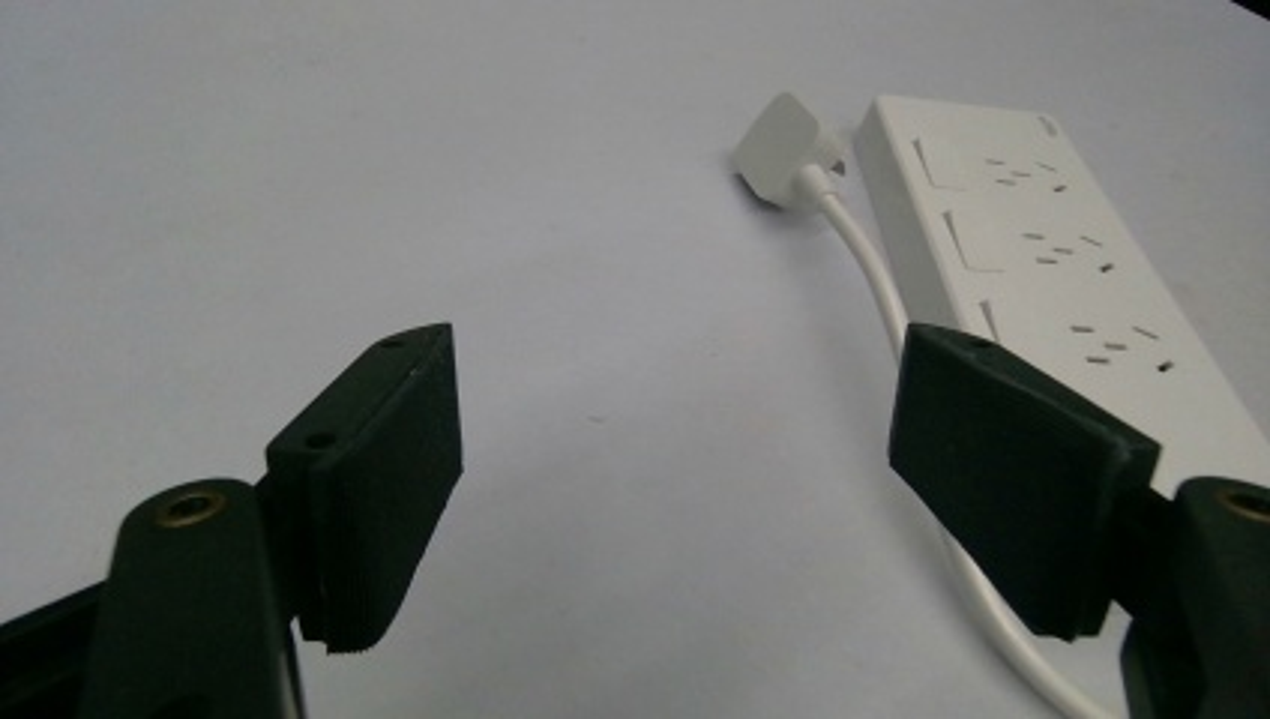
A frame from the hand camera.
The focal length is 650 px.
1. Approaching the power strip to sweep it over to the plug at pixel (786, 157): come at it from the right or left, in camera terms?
right
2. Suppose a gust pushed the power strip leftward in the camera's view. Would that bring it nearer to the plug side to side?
yes
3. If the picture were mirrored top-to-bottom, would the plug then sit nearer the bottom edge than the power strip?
yes
